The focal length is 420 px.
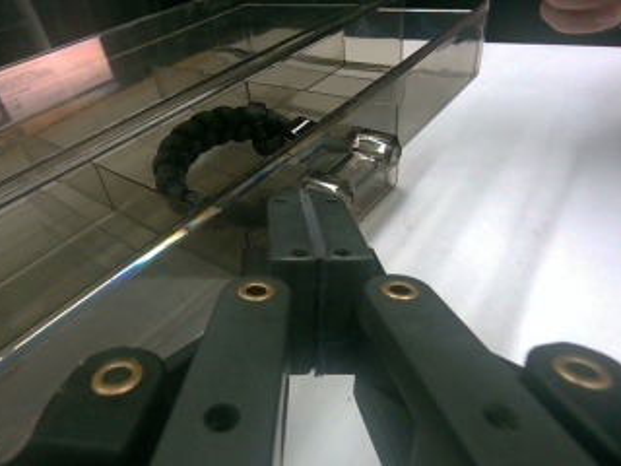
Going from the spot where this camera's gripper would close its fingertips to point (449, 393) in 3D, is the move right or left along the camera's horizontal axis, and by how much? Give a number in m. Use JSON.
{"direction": "right", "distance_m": 0.017}

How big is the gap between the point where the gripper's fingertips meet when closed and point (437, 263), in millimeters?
115

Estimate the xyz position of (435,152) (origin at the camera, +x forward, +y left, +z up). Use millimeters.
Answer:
(290, -83, 54)

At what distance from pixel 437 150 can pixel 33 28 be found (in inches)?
68.43

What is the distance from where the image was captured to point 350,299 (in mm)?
79

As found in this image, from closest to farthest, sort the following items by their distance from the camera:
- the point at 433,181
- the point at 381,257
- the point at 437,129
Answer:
1. the point at 381,257
2. the point at 433,181
3. the point at 437,129

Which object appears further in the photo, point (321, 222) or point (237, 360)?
point (321, 222)

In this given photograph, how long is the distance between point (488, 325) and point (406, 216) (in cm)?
7.8

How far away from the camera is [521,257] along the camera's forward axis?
20.8 centimetres

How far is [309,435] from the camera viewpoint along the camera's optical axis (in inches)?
5.77

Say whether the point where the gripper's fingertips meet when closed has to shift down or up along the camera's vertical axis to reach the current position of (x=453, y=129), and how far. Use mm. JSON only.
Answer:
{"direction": "up", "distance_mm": 77}

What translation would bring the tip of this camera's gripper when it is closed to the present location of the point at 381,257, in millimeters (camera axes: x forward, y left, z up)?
(102, -35, -10)

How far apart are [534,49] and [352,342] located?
0.46 metres

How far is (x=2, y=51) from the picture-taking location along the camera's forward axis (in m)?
1.49

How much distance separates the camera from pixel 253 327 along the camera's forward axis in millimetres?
63

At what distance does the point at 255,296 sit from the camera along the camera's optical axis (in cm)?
7.2

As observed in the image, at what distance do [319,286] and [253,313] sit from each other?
0.02 m

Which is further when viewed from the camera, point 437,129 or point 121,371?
point 437,129

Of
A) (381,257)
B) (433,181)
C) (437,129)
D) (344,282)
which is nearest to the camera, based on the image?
(344,282)

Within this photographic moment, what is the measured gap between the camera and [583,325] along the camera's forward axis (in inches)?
6.96

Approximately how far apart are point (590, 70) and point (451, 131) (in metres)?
0.17

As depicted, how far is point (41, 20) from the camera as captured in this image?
4.768 feet

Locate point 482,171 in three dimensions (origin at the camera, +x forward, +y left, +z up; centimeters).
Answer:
(26.8, -10.5, 3.8)

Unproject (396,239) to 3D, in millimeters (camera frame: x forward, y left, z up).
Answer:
(224, -44, -4)

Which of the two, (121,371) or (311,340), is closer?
(121,371)

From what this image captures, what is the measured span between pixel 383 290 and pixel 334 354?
18 millimetres

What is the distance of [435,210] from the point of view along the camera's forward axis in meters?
0.24
